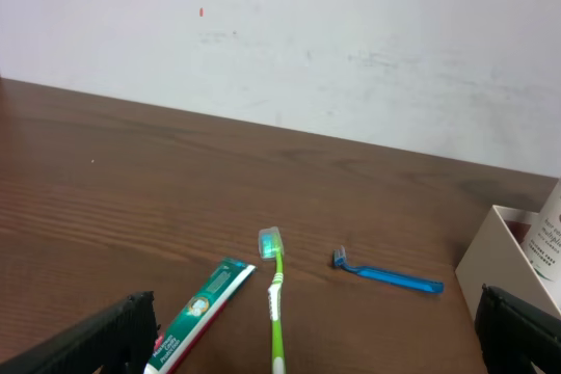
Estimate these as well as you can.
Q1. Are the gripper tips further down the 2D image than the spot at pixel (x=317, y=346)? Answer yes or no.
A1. No.

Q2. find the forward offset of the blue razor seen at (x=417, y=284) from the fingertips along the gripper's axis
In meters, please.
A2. Roughly 0.184 m.

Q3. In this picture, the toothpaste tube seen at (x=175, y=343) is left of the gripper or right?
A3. left

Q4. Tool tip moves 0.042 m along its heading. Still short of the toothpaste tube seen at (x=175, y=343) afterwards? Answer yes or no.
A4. Yes.

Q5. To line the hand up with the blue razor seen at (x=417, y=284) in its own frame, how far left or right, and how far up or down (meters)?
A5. To center the blue razor seen at (x=417, y=284) on the tool axis, the gripper moves 0.105 m to the right and 0.158 m down.

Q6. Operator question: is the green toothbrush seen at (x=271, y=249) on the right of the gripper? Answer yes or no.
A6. No.

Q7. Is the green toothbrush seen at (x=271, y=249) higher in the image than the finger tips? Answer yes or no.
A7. Yes.

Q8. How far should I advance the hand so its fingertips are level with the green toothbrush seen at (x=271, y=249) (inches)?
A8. Approximately 7.9 in.

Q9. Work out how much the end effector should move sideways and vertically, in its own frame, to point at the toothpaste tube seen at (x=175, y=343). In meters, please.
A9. The sideways and vertical offset from the gripper's axis to the toothpaste tube seen at (x=175, y=343) is 0.090 m to the left and 0.122 m down.

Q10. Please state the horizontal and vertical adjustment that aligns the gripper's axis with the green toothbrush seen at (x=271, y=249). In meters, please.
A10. Go 0.037 m to the left and 0.128 m down.

